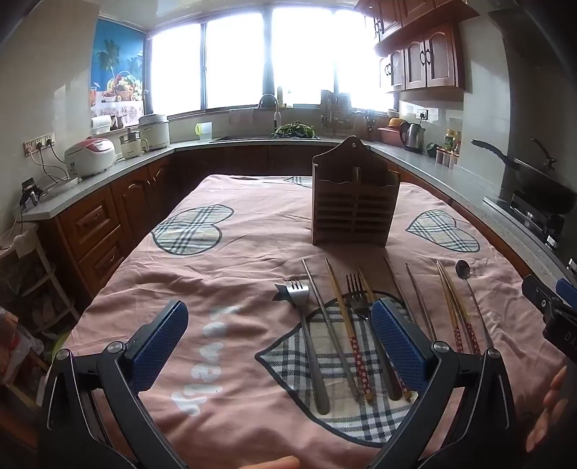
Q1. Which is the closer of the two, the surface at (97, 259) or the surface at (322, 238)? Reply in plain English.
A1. Closer: the surface at (322, 238)

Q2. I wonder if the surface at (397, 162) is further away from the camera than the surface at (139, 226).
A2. No

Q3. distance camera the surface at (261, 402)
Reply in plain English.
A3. Roughly 160 millimeters.

